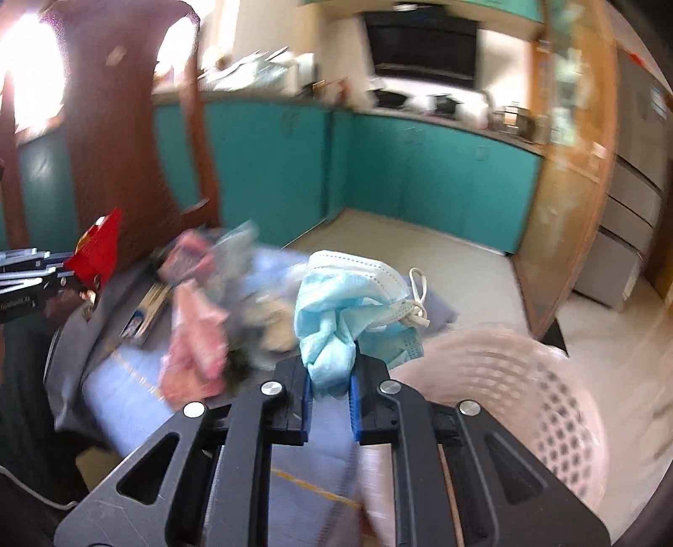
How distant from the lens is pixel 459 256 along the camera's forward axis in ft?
4.83

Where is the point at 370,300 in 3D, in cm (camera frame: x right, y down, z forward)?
(1.6, 1.2, 11.1)

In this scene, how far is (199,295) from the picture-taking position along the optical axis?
252 millimetres

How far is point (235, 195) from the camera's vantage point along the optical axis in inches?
34.74

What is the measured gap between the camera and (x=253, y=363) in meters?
0.27

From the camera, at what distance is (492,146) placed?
1240mm

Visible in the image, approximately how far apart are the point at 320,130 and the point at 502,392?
138.3 centimetres

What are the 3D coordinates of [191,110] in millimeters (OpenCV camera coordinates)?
(-272, -310, 368)

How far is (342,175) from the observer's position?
5.401ft

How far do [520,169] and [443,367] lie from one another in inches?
63.51

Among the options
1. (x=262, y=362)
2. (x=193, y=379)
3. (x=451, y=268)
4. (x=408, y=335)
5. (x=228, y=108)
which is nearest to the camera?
(x=408, y=335)

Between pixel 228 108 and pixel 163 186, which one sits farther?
pixel 228 108

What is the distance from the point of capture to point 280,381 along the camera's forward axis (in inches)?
3.29

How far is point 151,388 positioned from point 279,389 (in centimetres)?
25.4

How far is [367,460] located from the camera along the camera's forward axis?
146mm

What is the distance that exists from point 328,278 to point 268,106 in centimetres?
101.7

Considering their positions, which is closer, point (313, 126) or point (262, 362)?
point (262, 362)

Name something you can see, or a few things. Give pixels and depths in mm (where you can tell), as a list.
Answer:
- pink perforated basket (539, 404)
- long carton (147, 312): 292 mm
- crumpled blue face mask (337, 312): 107 mm
